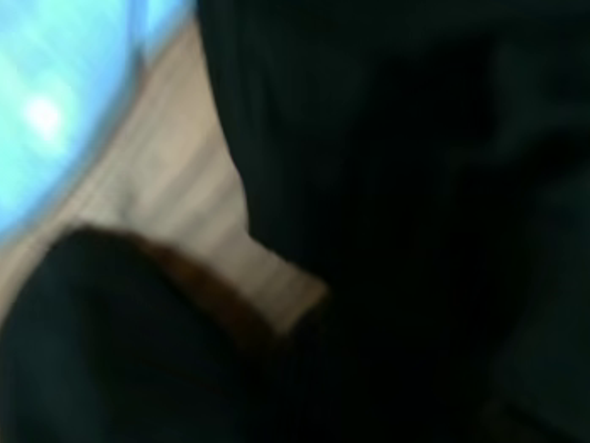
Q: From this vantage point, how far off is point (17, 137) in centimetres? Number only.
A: 15.3
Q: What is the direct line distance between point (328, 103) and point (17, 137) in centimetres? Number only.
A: 9.2
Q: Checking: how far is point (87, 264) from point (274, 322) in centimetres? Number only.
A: 5.9
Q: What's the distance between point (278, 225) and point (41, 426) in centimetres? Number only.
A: 9.2
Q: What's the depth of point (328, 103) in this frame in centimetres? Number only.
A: 16.1
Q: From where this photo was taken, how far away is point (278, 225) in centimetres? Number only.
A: 16.3
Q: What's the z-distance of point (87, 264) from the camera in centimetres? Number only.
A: 15.6
